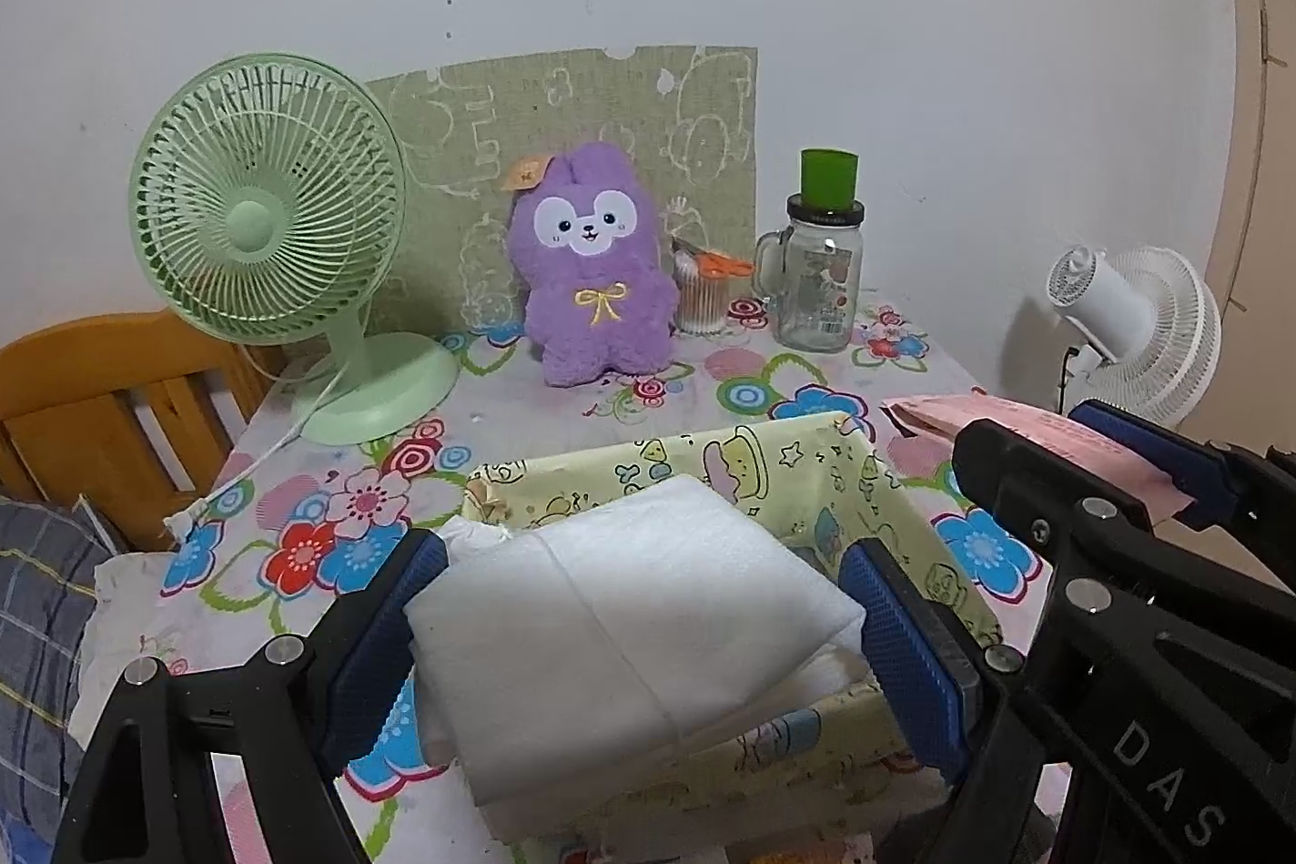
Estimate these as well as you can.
Question: To shift a zoomed-in viewing window from the plush rabbit over to the desk fan, would the window move right or left?
Answer: left

Question: If the desk fan were pushed sideways until it fit snugly against the plush rabbit, which way would it travel in the photo, left or right?
Answer: right

